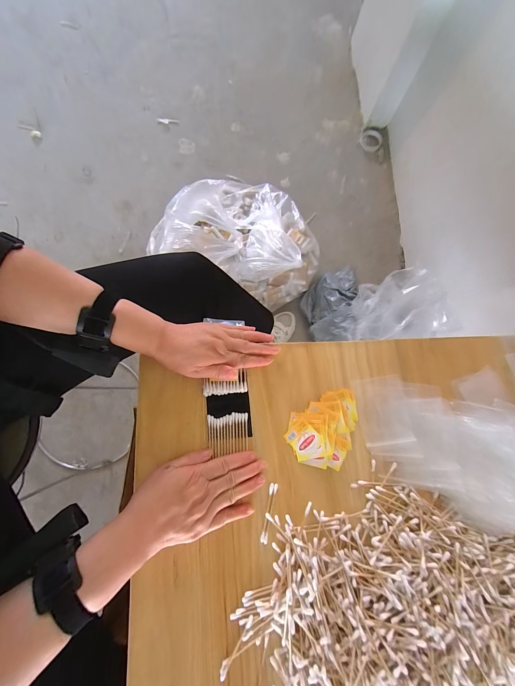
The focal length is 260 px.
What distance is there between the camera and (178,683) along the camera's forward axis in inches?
12.53

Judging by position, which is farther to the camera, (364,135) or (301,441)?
(364,135)

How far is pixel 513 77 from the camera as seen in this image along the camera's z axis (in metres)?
0.722

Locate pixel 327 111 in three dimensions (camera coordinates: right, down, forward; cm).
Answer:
(31.1, -102.2, 115.4)

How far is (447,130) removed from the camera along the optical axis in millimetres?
888

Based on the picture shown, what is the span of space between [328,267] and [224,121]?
2.512ft

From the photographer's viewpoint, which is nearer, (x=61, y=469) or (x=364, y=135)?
(x=61, y=469)

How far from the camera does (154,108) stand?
3.536ft

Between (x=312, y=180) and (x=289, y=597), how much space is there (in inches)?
48.62

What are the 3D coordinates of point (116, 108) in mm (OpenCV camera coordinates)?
(-567, -940, 1048)

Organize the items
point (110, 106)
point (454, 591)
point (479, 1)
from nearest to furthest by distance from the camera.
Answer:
point (454, 591) → point (479, 1) → point (110, 106)

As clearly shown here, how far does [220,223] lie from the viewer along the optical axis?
2.177ft

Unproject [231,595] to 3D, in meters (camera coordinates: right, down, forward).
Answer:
(-0.034, 0.324, 0.335)

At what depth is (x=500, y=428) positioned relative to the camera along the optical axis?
1.152 ft

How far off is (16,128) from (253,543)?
5.211ft

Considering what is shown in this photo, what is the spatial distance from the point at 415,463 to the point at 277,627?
0.889ft

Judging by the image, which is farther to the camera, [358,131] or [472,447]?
[358,131]

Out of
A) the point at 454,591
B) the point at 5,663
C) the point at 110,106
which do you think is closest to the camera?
the point at 5,663

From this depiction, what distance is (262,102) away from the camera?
3.452ft

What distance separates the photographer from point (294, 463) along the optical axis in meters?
0.371

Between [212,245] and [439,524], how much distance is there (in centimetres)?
61.7

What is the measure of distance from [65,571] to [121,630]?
0.297 m

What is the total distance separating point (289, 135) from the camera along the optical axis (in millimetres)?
1101
